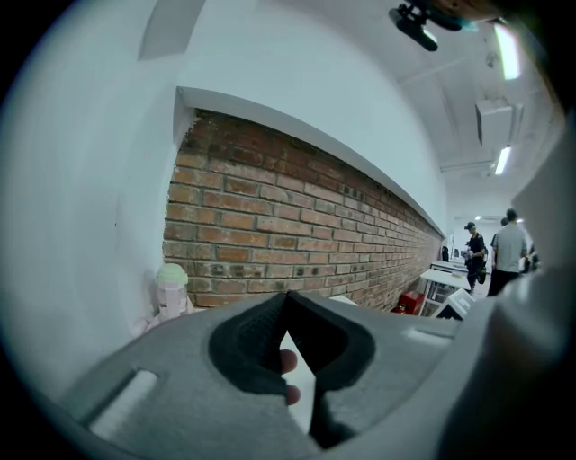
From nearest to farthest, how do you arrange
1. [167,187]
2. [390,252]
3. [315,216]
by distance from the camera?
[167,187]
[315,216]
[390,252]

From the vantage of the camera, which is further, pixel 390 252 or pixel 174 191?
pixel 390 252

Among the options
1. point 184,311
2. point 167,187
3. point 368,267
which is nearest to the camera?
point 184,311

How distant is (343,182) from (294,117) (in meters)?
0.410

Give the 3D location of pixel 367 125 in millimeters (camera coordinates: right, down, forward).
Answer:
(378, -487, 497)

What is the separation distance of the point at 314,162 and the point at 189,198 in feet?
1.672

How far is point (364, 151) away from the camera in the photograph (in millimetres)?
489

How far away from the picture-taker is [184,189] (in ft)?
1.189

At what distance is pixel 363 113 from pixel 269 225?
684 mm

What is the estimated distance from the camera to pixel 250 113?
1.122 ft

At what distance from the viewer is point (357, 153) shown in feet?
1.547

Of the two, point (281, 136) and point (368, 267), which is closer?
point (281, 136)

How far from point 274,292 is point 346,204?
21.25 inches

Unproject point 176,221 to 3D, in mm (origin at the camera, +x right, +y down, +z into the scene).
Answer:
(-349, -19, 357)

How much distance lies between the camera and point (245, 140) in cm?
43.0

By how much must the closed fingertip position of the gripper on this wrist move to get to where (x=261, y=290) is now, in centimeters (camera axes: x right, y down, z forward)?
(-11.0, 19.0, 37.9)

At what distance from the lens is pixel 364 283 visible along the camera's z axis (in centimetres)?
78.2

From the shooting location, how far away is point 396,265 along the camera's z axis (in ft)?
3.270

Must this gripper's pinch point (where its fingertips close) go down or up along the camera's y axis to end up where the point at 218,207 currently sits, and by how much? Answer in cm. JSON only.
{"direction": "up", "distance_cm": 11.8}

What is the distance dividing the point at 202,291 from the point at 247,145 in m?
0.543

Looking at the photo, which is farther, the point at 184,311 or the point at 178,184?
the point at 178,184

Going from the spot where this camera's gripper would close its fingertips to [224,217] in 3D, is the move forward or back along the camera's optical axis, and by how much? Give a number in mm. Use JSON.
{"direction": "forward", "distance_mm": 312}

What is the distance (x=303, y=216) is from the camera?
0.552 meters

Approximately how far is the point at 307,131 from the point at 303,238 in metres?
0.406

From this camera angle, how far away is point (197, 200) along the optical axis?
38.3 centimetres

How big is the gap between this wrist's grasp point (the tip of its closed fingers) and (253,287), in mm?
425

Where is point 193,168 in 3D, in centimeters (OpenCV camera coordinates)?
(-30.7, -19.3, 36.7)
